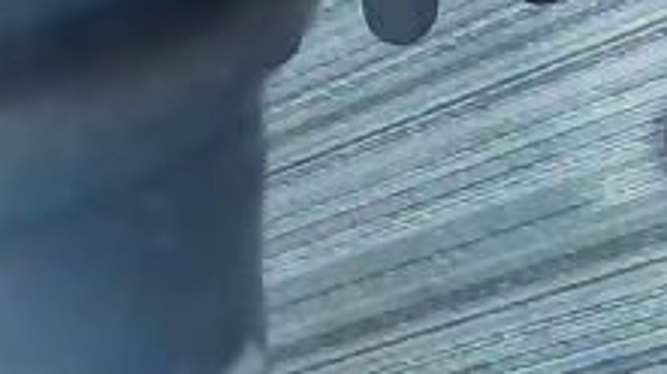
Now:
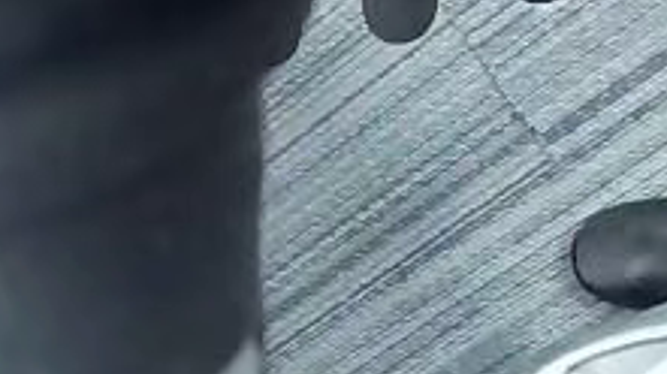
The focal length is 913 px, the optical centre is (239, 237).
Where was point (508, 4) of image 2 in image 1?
out of view
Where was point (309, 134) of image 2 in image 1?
out of view
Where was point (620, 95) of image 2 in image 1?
out of view
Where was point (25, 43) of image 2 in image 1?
on the gripper
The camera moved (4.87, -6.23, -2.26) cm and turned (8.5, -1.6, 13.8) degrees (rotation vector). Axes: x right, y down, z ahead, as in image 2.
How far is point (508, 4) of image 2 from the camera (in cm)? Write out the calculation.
In image 1: out of view, so can't triangulate
Depth ≈ 60.0 cm
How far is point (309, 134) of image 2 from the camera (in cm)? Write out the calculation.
In image 1: out of view, so can't triangulate
Depth ≈ 64.5 cm
